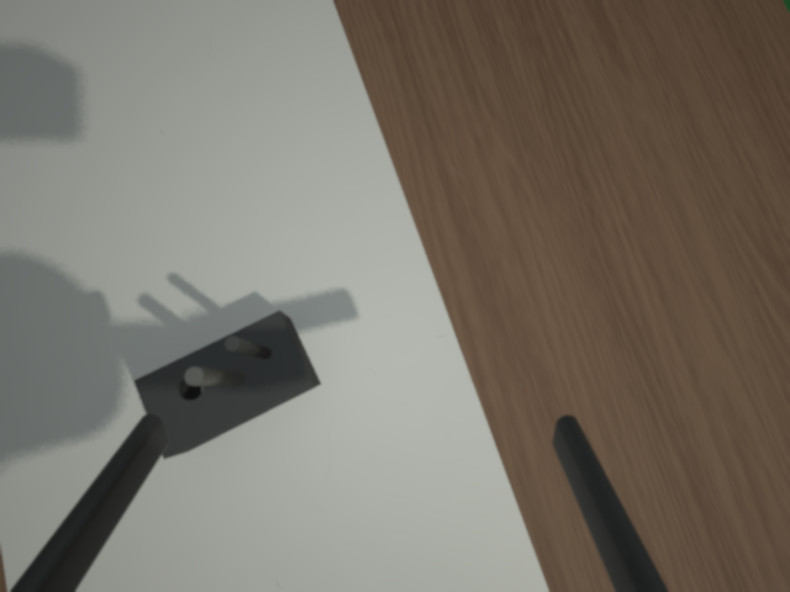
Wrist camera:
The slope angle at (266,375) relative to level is 0°.
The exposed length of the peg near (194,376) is 4 centimetres.
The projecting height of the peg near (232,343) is 4 centimetres.
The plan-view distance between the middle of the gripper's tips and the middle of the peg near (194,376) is 6 centimetres.
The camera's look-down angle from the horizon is 78°.
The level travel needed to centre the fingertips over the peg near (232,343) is 5 centimetres.
